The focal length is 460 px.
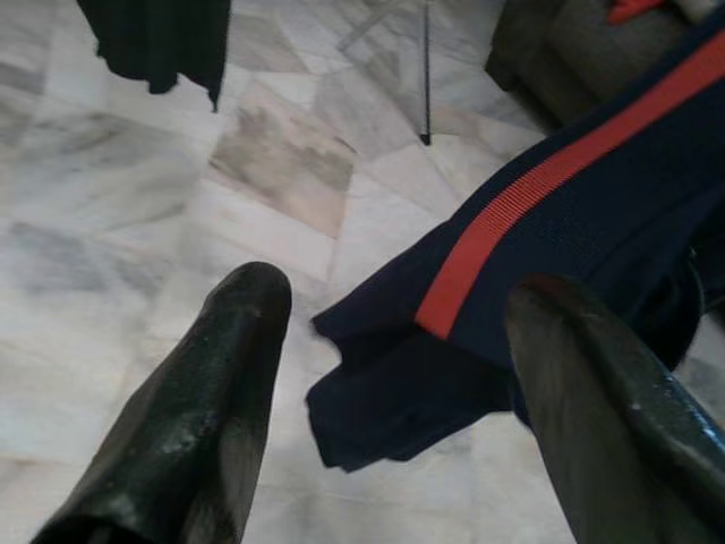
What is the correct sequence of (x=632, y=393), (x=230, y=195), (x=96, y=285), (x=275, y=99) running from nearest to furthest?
(x=632, y=393), (x=96, y=285), (x=230, y=195), (x=275, y=99)

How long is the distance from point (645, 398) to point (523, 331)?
3.0 cm

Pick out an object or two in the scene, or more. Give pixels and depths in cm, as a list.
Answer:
- garment [565, 227]: 13.7 cm

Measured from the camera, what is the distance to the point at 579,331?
0.241ft

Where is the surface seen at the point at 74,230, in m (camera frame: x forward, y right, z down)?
(0.781, -0.500, -0.074)

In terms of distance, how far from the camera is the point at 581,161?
0.13 meters

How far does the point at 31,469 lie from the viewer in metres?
0.59

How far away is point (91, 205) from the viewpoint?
2.663ft

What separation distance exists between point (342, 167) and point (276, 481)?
688 mm

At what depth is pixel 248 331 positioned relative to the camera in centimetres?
7.1

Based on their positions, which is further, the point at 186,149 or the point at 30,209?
the point at 186,149

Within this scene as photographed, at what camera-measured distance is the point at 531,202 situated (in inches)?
5.35

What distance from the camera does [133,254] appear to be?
0.79 meters

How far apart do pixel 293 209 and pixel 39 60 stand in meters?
0.61

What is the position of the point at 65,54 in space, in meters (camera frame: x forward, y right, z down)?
(0.969, -0.640, -0.470)

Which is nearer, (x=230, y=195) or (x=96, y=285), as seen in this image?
(x=96, y=285)

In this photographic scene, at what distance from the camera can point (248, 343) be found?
0.07 metres

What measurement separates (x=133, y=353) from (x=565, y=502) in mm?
745
